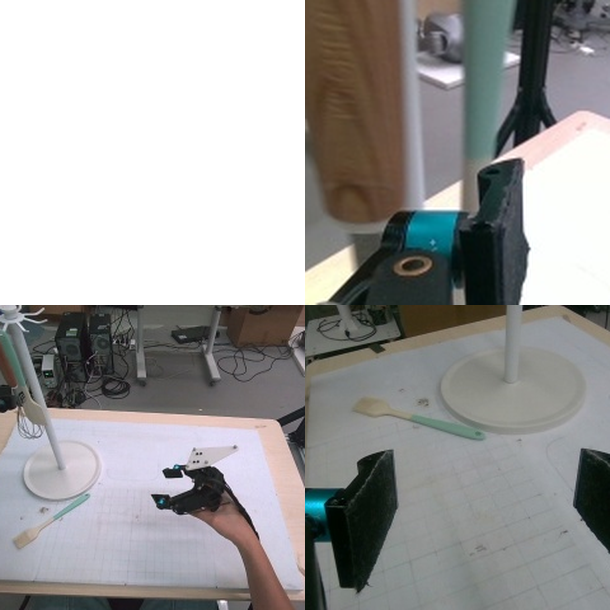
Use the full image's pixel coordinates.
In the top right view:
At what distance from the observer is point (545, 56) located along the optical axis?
1589 millimetres

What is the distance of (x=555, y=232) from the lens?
55.0cm

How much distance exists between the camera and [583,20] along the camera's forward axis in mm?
3505

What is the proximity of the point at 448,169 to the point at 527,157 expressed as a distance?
1.12 m

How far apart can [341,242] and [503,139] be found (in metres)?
0.67

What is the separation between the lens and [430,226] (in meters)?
0.08

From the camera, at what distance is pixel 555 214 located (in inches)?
22.90

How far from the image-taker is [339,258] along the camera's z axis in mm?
540

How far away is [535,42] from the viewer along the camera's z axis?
5.062ft

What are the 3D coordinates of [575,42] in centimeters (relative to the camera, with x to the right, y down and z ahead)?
(92.4, -86.8, 331.0)

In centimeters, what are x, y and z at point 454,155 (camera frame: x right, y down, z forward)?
(-0.4, 1.4, 192.5)

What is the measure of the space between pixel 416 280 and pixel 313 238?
4.963ft

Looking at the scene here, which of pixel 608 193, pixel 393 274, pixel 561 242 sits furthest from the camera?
pixel 608 193

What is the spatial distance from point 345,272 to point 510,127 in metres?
1.24

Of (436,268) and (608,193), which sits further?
(608,193)

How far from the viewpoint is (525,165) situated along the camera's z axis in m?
0.69

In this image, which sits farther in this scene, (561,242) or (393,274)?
(561,242)

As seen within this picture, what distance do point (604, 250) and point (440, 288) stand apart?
0.50 m

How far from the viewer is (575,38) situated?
3385mm

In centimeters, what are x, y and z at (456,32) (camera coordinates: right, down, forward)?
(0.8, -71.2, 265.6)

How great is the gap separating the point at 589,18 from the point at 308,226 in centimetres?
295.7

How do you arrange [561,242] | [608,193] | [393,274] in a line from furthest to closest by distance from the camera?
[608,193] → [561,242] → [393,274]
